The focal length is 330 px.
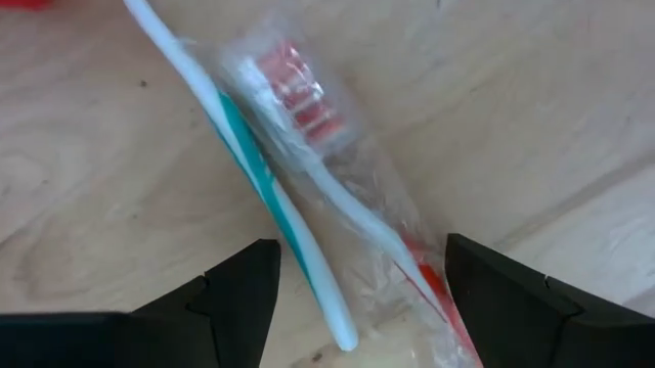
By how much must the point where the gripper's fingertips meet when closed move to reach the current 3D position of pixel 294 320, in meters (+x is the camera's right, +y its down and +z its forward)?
(-0.023, 0.028, 0.008)

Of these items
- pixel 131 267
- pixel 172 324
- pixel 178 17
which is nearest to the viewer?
pixel 172 324

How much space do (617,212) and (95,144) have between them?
16.7 cm

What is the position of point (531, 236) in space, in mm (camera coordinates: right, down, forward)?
(66, 16, 107)

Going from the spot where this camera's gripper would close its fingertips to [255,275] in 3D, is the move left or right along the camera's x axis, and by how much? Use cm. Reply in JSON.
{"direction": "left", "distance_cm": 2.8}

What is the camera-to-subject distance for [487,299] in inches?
3.19

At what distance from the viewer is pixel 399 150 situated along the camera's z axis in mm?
101

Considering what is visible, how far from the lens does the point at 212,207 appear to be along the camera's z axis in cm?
10.7

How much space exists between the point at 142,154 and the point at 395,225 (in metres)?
0.08

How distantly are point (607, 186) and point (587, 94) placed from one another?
0.098 ft

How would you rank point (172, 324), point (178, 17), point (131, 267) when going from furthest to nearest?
point (131, 267)
point (178, 17)
point (172, 324)

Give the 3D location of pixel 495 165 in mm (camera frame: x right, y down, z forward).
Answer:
(51, -7, 102)

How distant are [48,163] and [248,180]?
64 mm

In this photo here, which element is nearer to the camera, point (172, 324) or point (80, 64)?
point (172, 324)

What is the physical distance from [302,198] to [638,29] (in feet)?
0.35

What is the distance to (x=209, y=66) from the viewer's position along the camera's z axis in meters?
0.10

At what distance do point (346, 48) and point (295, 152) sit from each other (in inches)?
1.30

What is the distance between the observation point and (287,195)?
0.330 feet

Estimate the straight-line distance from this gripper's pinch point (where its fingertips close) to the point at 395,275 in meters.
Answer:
0.02

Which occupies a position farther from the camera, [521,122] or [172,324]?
[521,122]

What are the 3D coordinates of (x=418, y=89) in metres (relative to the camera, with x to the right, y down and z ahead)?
(0.026, -0.029, 0.097)

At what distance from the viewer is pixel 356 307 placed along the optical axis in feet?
0.37

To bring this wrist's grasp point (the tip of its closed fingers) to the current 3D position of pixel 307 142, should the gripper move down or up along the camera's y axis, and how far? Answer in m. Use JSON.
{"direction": "up", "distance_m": 0.032}

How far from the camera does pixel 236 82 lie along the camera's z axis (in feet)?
0.31

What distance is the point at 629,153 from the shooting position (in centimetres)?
10.0

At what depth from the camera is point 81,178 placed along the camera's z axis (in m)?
0.11
